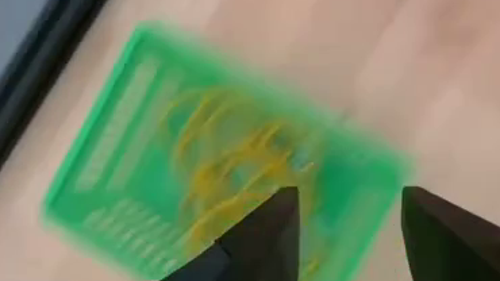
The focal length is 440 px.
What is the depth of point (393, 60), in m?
0.261
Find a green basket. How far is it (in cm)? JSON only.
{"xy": [197, 138], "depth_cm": 26.3}
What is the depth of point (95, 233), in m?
0.223
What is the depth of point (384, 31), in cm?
26.2
